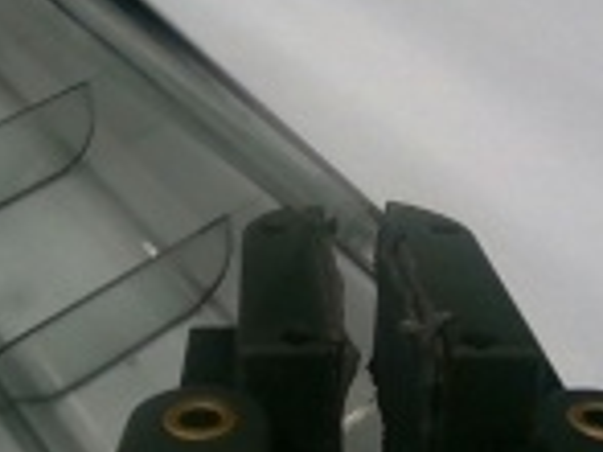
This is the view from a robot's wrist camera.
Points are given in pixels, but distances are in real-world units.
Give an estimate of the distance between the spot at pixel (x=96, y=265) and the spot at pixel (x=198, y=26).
0.100 m.

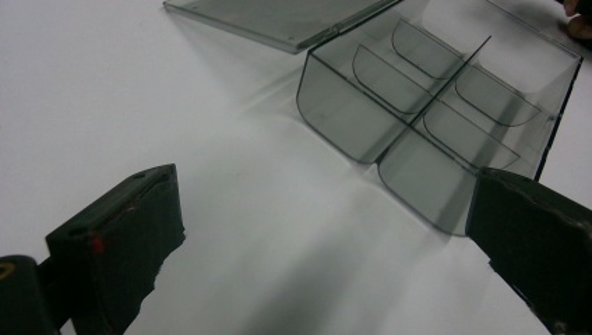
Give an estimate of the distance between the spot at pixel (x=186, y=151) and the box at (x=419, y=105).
0.161 m.

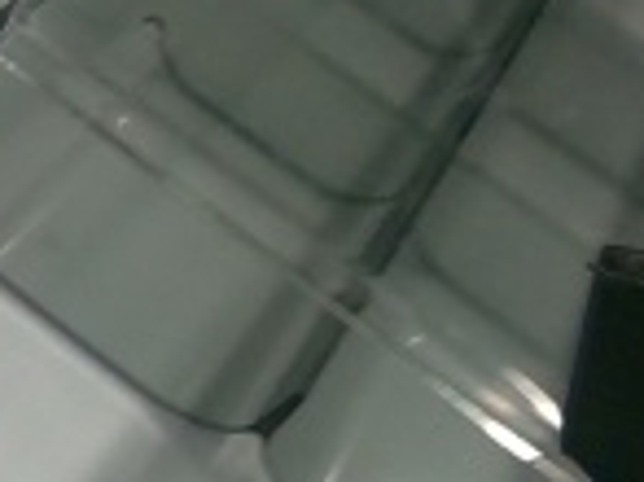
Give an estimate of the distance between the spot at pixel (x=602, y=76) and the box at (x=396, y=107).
0.067 m.

